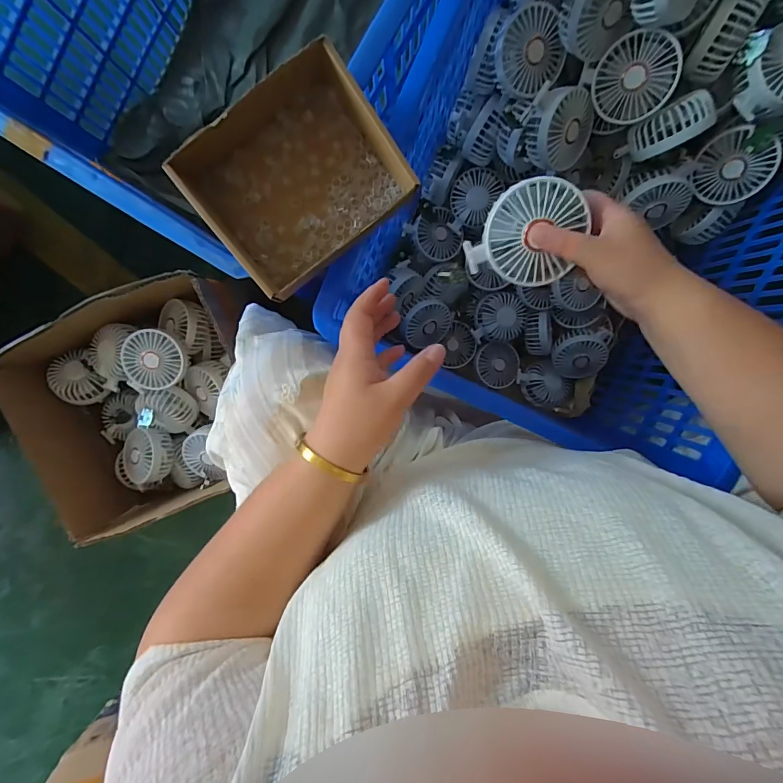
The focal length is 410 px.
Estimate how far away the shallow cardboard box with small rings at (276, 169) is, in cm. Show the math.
Edge pixels: (215, 235), (372, 107)
Real span ≈ 17.9 cm
Apparent span = √((372 - 215)² + (235 - 107)²) = 203 px
Distance from the camera = focal length · real span / apparent span = 410 · 17.9 / 203 = 36.2 cm
